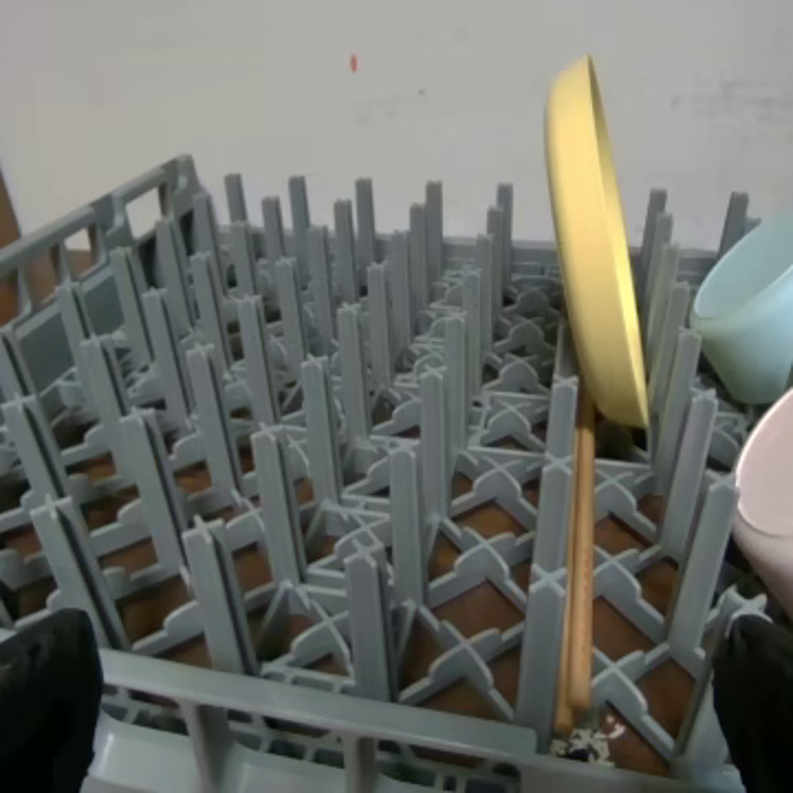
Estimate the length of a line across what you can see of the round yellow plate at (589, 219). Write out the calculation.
Real span: about 15.3 cm
Edge pixels: (566, 72), (620, 422)
Span in pixels = sqrt((620 - 566)^2 + (422 - 72)^2) = 354 px
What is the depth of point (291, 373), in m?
0.444
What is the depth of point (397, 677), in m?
0.266
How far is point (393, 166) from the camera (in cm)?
58.7
